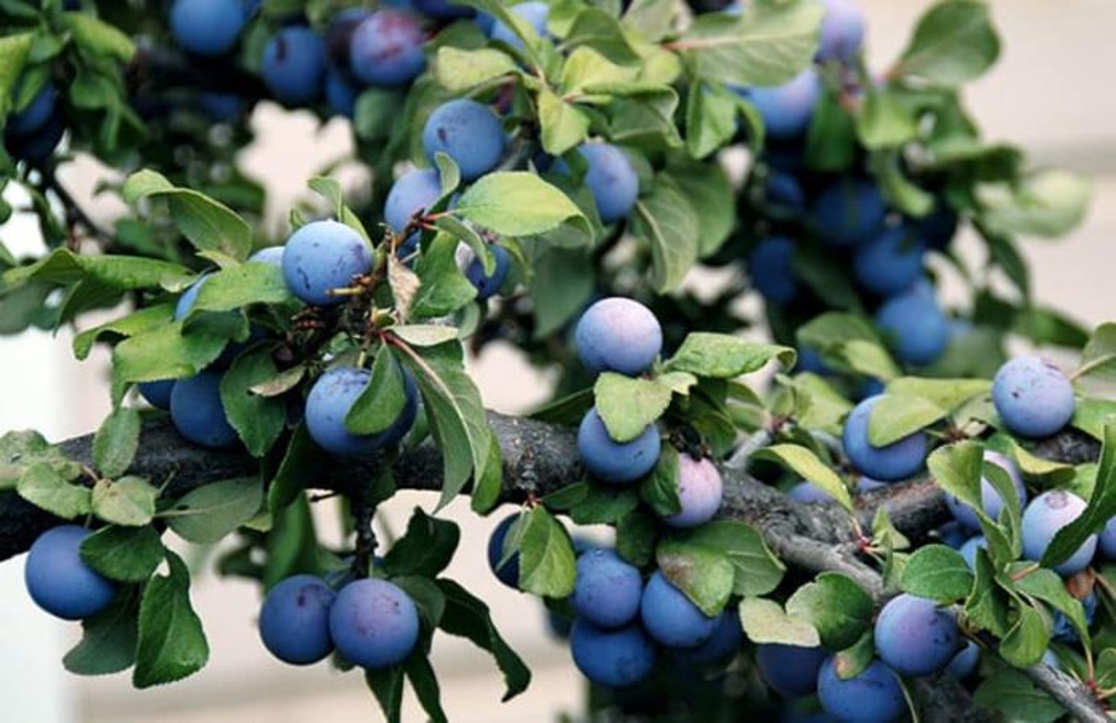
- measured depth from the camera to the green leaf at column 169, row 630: 475 millimeters
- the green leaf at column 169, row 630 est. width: 10 millimeters
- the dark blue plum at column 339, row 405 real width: 16 millimeters
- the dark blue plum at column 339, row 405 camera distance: 452 millimeters
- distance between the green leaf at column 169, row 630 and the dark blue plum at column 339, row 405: 51 millimeters
